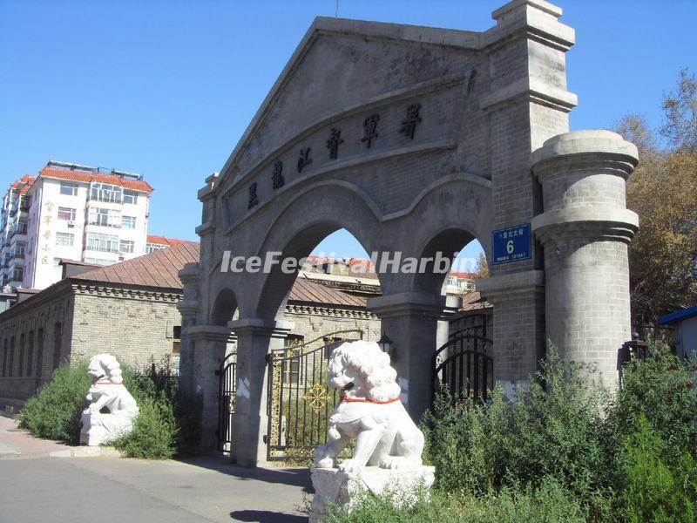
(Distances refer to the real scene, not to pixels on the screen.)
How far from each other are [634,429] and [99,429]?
1143 cm

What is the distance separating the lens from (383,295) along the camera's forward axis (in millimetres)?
10938

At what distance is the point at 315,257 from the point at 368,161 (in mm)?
36768

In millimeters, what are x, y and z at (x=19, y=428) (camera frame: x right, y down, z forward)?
(-9211, 4673, 20266)

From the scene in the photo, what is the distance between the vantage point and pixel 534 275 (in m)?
8.62

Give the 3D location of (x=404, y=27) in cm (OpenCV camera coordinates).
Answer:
(88, -365, 1130)

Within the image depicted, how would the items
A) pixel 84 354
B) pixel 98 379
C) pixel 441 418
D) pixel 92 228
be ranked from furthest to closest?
pixel 92 228 > pixel 84 354 > pixel 98 379 > pixel 441 418

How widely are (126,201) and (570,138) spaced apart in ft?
226

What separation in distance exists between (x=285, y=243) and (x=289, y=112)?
108 inches

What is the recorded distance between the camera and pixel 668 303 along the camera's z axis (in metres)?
22.3

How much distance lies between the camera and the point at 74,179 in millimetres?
70750

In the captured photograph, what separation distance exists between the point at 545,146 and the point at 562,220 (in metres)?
0.96

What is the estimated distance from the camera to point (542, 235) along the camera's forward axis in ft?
28.2

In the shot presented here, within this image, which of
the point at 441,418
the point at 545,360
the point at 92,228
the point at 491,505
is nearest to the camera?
the point at 491,505

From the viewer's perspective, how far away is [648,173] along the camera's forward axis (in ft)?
72.7

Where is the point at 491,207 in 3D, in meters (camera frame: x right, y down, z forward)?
(1.86, -0.70, 9.39)

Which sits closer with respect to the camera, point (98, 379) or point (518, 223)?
point (518, 223)

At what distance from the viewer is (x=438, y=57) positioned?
10766mm

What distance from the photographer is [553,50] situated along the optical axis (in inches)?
372

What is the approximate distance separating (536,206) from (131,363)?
18.5 metres

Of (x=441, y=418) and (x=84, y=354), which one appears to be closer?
(x=441, y=418)

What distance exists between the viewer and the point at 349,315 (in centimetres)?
2700
